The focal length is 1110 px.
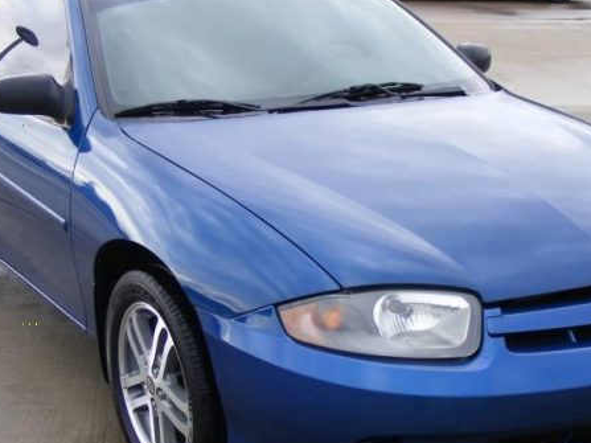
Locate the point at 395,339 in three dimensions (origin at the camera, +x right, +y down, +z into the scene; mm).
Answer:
(240, 281, 2637)

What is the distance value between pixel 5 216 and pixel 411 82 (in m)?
1.59

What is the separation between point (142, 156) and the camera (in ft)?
10.8

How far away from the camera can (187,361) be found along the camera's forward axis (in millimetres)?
2907

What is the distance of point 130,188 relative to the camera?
3.23m

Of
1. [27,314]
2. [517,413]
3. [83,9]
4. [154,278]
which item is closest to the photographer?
[517,413]

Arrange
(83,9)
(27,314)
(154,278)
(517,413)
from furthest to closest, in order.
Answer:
1. (27,314)
2. (83,9)
3. (154,278)
4. (517,413)

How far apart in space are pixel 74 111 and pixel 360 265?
1.38 m

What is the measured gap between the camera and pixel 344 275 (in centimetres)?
269

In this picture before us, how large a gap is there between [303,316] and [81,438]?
4.26 feet

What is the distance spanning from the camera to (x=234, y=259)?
2821 millimetres

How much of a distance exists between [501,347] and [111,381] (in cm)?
137

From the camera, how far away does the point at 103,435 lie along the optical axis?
12.0ft

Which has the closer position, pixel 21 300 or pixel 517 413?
pixel 517 413

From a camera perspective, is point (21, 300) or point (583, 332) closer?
point (583, 332)

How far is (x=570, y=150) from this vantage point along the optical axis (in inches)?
138

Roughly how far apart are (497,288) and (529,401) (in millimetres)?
290

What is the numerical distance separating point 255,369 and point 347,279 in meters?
0.31

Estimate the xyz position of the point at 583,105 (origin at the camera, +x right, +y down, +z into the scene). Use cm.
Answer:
(251, -101, 971)

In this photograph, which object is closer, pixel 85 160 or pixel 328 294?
pixel 328 294

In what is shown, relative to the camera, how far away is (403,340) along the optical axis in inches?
104

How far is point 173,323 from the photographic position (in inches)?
116

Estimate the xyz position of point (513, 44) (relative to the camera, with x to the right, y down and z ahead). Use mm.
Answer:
(2754, -2234, 14069)
